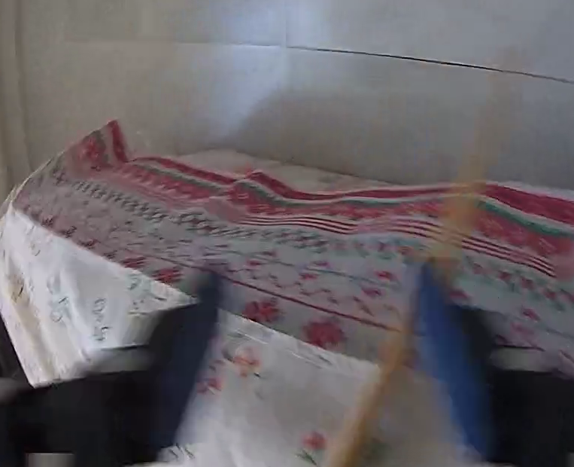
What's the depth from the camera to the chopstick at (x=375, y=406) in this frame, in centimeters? 12.8 centimeters
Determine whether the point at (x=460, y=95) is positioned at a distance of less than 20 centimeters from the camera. No
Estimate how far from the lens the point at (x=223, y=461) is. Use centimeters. 17.5 centimeters
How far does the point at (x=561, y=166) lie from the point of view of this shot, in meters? 0.285 meters
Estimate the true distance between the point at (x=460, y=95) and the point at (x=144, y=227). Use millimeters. 243 millimeters
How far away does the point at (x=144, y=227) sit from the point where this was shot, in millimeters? 267 millimeters
